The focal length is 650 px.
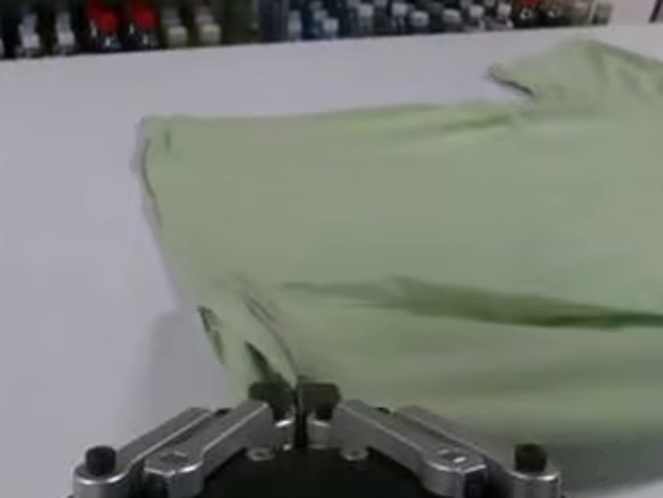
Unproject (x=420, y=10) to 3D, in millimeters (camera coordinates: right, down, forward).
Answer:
(205, -565, 1559)

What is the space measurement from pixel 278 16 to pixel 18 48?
1.690 ft

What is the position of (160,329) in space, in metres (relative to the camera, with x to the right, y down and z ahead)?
(-0.086, 0.040, 0.317)

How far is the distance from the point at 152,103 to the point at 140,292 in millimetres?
233

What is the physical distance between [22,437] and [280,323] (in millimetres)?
126

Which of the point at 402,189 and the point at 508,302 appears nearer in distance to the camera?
the point at 508,302

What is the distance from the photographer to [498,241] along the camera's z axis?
1.320 feet

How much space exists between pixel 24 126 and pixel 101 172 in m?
0.092

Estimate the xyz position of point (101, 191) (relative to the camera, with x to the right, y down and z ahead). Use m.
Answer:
(-0.150, -0.037, 0.407)

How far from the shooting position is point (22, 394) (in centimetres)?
27.5

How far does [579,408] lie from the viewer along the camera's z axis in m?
0.294

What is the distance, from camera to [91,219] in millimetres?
383

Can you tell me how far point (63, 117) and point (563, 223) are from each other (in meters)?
0.367

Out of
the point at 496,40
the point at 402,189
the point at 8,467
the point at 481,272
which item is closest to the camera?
the point at 8,467

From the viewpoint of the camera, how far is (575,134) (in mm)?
530

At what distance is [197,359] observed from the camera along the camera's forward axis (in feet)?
1.000

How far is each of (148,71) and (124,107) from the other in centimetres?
7.4

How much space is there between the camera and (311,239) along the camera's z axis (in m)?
0.386

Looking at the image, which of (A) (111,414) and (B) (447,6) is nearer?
(A) (111,414)

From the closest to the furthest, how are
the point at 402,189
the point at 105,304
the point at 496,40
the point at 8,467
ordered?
the point at 8,467, the point at 105,304, the point at 402,189, the point at 496,40

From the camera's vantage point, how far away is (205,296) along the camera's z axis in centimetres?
32.8

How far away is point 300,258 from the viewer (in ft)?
1.208
